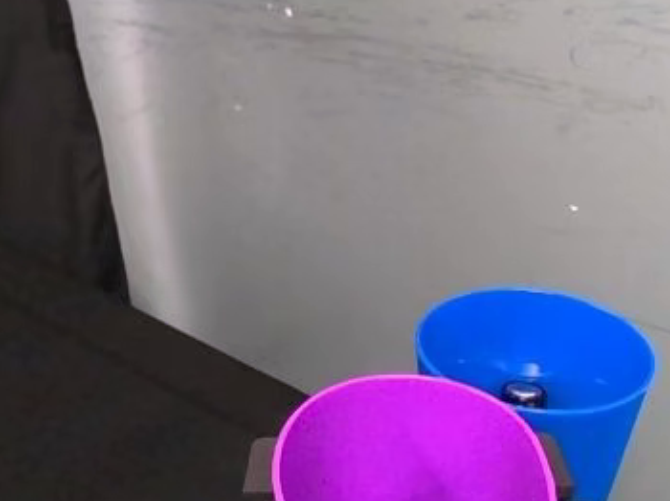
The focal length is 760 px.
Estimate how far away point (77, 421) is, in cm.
45.5
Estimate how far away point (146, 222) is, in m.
1.061
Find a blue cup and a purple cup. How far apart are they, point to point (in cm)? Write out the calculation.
Blue cup: at (550, 350), depth ≈ 23.3 cm
Purple cup: at (410, 480), depth ≈ 16.7 cm
Offset across the image ≈ 5.2 cm
Depth offset = 23.3 - 16.7 = 6.6 cm
Distance = √(offset across the image² + depth offset²) = √(5.2² + 6.6²) = 8.4 cm
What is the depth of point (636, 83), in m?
0.578
